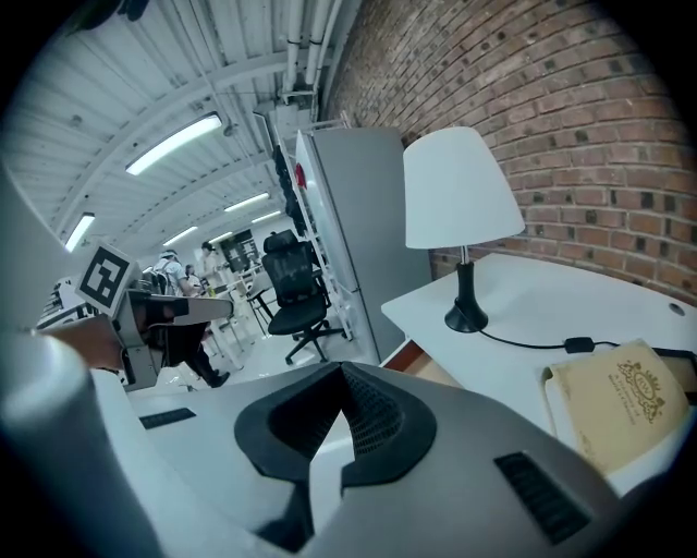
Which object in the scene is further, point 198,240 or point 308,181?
point 198,240

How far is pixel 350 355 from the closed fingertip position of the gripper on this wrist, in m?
1.36

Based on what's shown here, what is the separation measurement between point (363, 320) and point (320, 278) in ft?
1.94

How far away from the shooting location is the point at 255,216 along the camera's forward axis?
11.599 feet

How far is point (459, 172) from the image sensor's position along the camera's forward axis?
0.17 m

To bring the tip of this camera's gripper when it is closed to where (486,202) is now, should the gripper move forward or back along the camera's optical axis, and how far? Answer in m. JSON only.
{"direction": "forward", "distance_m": 0.055}

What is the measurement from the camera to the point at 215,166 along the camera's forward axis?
2.05 meters

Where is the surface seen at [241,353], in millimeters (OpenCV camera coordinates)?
(-1340, 923, 1778)

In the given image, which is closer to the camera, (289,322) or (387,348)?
(387,348)

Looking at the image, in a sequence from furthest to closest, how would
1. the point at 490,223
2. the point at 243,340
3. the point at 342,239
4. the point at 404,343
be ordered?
the point at 243,340 > the point at 342,239 > the point at 404,343 > the point at 490,223

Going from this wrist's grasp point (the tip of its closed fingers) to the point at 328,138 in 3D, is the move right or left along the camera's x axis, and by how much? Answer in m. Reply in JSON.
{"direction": "left", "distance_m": 0.083}

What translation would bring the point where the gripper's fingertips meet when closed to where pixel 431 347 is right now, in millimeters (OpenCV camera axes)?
(180, 83, 196)

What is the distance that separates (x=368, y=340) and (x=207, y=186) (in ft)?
11.95

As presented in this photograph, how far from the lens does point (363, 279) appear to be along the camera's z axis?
0.86 metres

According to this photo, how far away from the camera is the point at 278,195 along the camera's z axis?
140.94 inches

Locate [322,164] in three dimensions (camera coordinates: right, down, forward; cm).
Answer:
(-11.3, -54.3, 67.0)

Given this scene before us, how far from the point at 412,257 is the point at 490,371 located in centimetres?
78.6

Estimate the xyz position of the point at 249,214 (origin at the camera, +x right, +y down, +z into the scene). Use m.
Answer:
(-2.353, -1.611, 3.498)

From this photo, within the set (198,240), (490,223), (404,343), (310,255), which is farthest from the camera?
(198,240)

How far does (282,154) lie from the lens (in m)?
1.03

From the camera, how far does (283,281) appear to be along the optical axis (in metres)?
1.56

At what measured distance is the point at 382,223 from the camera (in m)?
0.82

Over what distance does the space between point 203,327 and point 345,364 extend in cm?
21.1

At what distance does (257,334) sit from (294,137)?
2375mm

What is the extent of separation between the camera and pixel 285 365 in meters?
1.41

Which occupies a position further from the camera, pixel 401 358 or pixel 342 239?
pixel 342 239

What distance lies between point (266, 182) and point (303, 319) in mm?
3772
